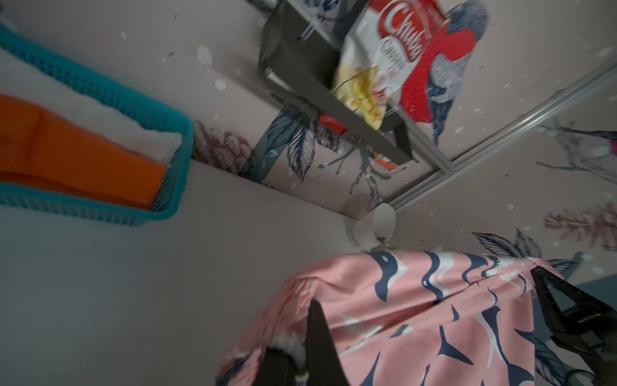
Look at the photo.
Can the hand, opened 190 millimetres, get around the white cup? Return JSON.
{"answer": true}
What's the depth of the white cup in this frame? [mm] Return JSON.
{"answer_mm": 784}
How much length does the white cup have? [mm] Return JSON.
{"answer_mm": 188}
